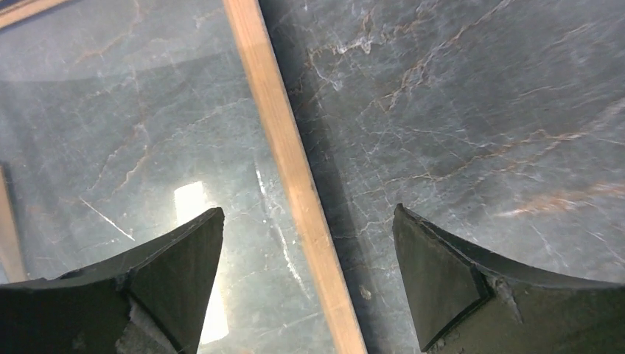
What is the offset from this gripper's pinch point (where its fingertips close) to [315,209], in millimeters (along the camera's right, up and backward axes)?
(5, -2, -44)

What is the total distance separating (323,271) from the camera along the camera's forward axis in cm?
19.9

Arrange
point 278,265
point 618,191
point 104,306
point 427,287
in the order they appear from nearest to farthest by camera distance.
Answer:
point 104,306 < point 427,287 < point 618,191 < point 278,265

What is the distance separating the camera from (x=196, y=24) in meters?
0.203

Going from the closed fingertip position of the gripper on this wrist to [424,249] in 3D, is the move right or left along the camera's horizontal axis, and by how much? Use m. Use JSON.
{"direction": "right", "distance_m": 0.040}

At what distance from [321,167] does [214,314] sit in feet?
0.521

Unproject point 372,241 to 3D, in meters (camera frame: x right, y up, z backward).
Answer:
(0.038, -0.039, -0.195)

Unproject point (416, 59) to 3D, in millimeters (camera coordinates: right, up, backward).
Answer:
(54, 61, -163)

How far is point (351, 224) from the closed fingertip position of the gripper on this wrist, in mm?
56

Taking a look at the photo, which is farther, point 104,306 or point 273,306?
point 273,306

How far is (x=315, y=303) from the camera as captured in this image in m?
0.221

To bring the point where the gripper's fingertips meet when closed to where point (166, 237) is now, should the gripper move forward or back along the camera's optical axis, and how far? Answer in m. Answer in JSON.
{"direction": "back", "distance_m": 0.045}

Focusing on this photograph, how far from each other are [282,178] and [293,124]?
1.33 inches

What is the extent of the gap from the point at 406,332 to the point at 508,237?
0.085 m

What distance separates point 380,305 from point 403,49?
0.153m

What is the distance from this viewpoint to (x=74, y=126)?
26.7 cm

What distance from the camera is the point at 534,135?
0.152 meters

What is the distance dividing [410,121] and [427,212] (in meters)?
0.052

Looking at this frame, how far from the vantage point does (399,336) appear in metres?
0.204

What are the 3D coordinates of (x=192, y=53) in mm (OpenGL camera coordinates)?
(-78, 82, -209)

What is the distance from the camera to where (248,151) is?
211mm

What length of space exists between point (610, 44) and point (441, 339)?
144mm

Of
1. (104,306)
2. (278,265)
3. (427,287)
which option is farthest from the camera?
(278,265)

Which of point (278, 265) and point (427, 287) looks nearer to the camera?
point (427, 287)

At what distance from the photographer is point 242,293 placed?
24.3cm

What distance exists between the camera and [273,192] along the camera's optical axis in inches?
8.32

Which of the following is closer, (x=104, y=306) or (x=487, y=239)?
(x=104, y=306)
